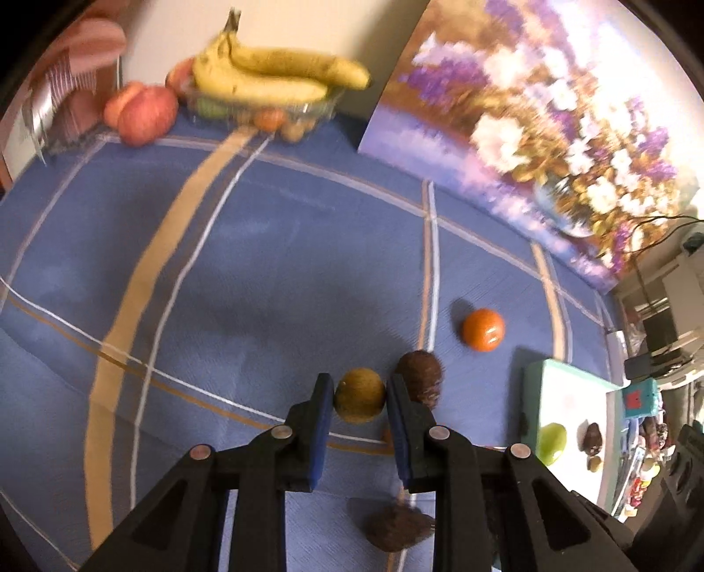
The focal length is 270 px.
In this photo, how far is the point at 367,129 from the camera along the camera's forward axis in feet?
0.84

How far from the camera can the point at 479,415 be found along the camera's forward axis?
0.21 metres

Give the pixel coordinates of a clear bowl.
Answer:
(317,108)

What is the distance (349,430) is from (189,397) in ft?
0.36

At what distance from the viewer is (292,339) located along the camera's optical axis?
7.09 inches

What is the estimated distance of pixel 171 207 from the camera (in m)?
0.18

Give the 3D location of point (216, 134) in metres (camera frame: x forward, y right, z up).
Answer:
(0.228, -0.158, 0.197)

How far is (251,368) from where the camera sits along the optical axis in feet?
0.54

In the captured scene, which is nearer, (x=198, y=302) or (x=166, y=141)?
(x=198, y=302)

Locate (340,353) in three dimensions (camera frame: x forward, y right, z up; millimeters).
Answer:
(188, -11, -31)

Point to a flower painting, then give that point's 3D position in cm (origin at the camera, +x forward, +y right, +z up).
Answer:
(549,131), at (21.1, 23.6, 21.6)

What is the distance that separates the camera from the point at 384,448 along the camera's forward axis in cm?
17.3

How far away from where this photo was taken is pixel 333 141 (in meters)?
0.28

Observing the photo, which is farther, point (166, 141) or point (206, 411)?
point (166, 141)

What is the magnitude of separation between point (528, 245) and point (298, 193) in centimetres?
32.8

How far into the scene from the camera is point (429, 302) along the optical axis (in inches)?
8.99

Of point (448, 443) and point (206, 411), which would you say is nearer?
point (448, 443)

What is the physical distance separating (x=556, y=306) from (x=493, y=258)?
133 millimetres

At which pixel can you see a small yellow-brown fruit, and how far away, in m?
[359, 401], 0.117 m

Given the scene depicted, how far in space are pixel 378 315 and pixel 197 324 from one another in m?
0.13
